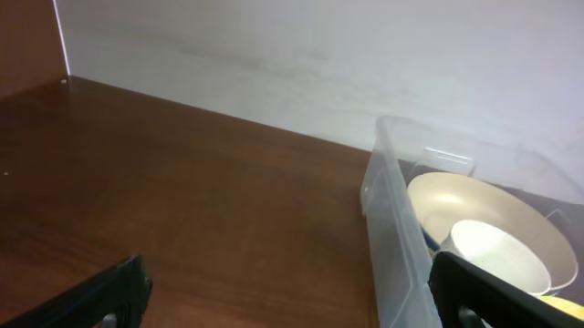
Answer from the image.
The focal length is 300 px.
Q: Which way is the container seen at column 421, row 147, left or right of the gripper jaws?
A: right
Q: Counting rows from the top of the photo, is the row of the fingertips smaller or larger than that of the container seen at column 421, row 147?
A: larger
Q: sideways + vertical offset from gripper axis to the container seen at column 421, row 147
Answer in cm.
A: right by 20.6, down by 11.2
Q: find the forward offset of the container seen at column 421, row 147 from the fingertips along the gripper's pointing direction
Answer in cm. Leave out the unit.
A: 37.2
